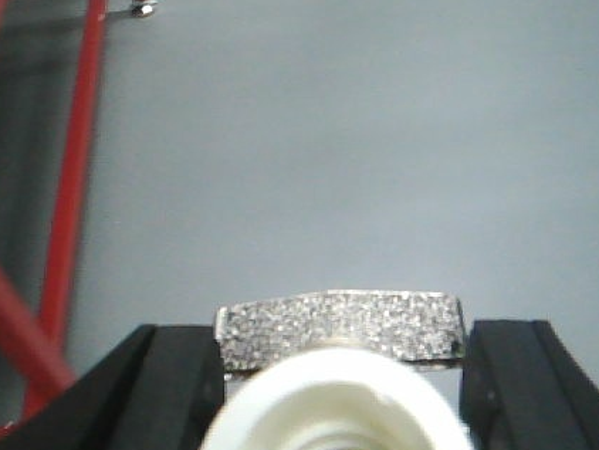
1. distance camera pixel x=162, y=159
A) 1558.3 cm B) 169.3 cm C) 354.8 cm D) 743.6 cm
B)
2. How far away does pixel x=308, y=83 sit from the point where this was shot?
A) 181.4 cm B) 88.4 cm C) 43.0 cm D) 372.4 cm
A)
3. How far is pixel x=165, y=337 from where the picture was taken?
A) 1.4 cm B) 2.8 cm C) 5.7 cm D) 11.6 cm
D)
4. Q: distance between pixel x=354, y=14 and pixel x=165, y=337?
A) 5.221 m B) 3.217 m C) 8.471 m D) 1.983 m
D)
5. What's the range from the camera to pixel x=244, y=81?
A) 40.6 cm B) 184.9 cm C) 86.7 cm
B)
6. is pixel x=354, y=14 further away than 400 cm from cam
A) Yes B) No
B)
